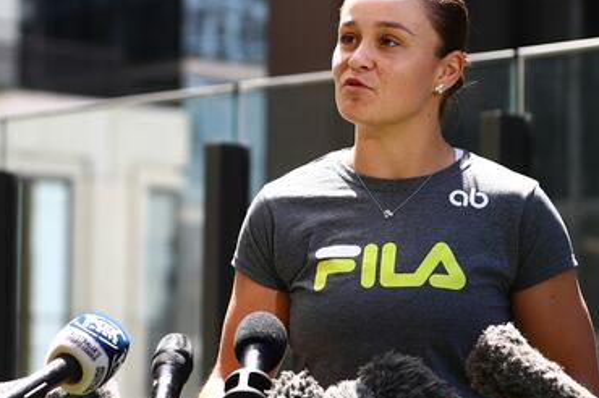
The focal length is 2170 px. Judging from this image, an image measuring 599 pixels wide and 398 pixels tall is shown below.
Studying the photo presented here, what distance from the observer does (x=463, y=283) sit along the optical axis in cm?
370

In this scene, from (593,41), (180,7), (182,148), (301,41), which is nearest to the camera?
(593,41)

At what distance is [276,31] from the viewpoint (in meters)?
17.4

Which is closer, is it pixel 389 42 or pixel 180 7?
pixel 389 42

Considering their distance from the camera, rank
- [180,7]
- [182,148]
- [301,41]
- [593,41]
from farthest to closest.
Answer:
1. [180,7]
2. [301,41]
3. [182,148]
4. [593,41]

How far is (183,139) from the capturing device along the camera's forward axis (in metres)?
8.25

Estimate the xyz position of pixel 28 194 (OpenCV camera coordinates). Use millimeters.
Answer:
(-1103, -17, 8806)

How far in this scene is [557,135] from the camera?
7726 mm

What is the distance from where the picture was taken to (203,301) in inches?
291

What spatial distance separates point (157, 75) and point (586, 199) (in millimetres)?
39653

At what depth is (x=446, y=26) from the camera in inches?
152

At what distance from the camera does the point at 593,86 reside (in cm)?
706

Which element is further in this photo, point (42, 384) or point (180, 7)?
point (180, 7)

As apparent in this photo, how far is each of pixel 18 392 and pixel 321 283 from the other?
59 centimetres

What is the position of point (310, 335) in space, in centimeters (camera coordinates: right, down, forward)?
(2, 24, 373)

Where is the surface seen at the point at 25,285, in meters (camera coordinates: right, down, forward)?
(-1.10, 0.35, 8.71)

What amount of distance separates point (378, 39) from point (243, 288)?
19.9 inches

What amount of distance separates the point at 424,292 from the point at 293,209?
1.01 feet

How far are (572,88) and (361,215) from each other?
3.28 metres

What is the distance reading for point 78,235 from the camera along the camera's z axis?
9806 mm

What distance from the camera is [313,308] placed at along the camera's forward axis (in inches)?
147

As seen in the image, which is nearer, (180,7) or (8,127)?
(8,127)

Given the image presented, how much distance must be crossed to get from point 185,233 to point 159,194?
521mm
